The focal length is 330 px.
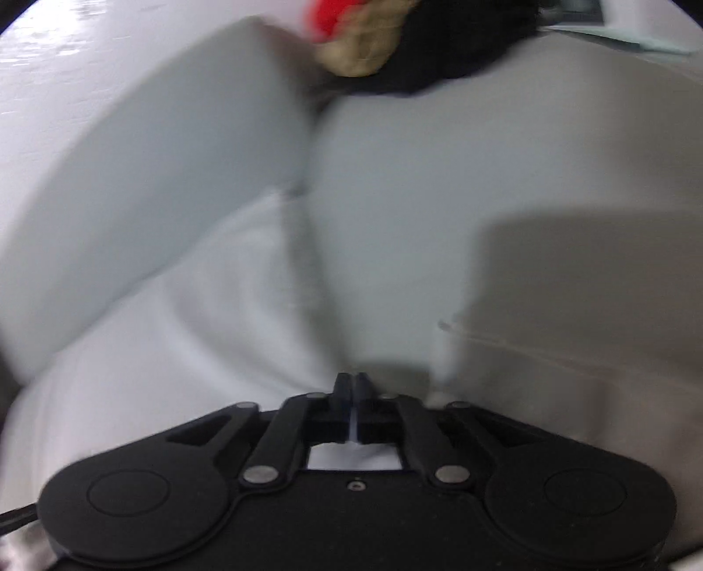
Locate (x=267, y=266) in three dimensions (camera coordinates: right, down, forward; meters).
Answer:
(-0.067, -0.032, 0.242)

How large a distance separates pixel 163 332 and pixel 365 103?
26.8cm

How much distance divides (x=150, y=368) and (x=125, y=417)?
47mm

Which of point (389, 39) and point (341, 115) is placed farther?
point (341, 115)

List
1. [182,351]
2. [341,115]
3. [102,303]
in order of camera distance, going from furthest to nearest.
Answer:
[102,303]
[341,115]
[182,351]

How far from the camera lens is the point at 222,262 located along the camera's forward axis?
0.923 ft

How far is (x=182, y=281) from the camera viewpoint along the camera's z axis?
302 millimetres

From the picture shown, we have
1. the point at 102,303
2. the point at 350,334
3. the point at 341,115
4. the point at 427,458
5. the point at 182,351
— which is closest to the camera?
the point at 427,458

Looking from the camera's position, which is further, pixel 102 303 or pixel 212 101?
pixel 102 303

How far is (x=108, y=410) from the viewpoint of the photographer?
223 millimetres

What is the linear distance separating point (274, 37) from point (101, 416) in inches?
17.19

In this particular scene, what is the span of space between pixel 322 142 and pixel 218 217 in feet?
0.476

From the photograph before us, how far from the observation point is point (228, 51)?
10.15 inches

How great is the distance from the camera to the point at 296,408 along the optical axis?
0.295 feet

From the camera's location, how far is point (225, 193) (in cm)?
33.2

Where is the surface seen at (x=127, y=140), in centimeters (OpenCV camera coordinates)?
(-27.6, -20.2, 28.7)

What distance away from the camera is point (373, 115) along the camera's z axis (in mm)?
229

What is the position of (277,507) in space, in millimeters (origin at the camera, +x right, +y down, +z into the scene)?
(-14, 35, 49)

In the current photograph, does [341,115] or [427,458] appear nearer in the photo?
[427,458]

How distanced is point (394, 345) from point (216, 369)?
4.58 inches

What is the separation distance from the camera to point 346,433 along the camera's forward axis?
9.4 centimetres

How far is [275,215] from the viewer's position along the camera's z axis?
0.947ft

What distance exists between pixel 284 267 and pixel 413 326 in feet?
0.408
